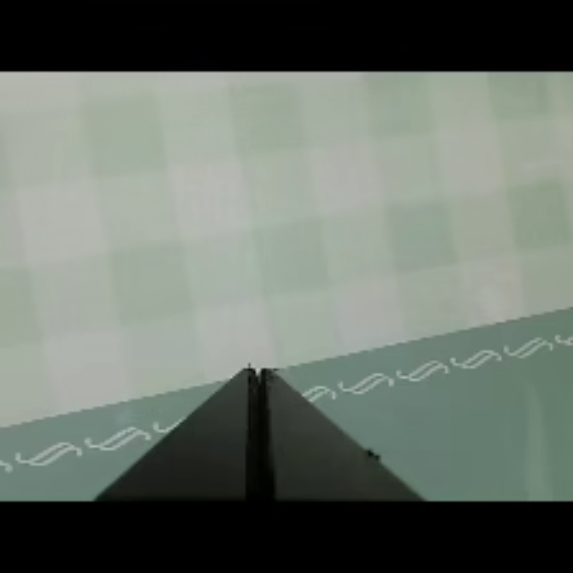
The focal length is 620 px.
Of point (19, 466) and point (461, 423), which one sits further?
point (461, 423)

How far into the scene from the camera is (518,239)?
371 mm

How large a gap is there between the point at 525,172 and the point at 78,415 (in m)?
0.295

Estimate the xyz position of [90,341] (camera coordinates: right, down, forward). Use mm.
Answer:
(-91, 23, 319)

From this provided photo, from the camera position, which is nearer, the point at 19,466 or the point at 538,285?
the point at 19,466

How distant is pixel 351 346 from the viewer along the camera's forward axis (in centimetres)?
34.9

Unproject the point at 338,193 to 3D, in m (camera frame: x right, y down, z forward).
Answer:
(0.041, -0.059, 0.349)

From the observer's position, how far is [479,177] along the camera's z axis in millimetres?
367

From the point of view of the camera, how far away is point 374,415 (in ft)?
1.151

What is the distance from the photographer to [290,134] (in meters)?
0.344

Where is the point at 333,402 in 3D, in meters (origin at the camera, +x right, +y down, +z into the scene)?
(0.037, 0.060, 0.346)

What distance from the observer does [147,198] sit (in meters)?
0.326

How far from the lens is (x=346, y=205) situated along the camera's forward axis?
0.349 metres

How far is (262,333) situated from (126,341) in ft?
0.238

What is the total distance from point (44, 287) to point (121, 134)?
0.090m

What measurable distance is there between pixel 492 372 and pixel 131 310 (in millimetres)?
214

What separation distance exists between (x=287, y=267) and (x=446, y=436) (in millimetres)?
137

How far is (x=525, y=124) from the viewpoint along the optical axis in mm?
374

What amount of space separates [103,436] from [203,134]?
16.9 centimetres

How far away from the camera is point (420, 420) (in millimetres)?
357

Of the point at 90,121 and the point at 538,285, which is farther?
the point at 538,285
